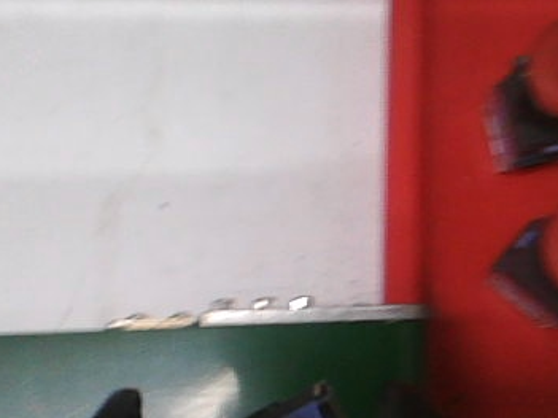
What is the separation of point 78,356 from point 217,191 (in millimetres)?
111

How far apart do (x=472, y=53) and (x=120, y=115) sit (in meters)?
0.16

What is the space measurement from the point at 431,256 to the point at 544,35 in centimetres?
10.3

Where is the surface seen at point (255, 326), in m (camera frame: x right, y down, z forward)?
(-0.008, 0.040, 0.265)

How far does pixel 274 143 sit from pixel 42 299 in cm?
12.3

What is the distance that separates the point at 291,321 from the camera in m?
0.27

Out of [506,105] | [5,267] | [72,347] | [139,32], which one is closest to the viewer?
[72,347]

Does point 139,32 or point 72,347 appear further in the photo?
point 139,32

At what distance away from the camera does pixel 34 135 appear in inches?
14.01

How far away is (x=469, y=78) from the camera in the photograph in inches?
14.05

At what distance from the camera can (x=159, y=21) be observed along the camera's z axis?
368mm

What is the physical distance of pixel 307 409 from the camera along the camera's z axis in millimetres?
118

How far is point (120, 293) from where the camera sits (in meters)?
0.34

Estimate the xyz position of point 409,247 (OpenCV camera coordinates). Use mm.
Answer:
(51, 15, 309)

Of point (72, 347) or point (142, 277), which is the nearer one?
point (72, 347)

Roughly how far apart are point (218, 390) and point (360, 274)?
101 mm

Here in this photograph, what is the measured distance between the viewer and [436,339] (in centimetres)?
32.8

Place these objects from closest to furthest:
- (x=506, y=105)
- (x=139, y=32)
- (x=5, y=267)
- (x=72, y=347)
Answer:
1. (x=72, y=347)
2. (x=506, y=105)
3. (x=5, y=267)
4. (x=139, y=32)

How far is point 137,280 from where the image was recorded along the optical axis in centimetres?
34.0

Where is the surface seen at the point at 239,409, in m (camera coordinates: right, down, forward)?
(-0.013, 0.067, 0.260)

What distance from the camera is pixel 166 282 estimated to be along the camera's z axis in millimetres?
340

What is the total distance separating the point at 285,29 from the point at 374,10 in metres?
0.04

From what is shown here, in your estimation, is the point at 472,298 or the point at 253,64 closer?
the point at 472,298
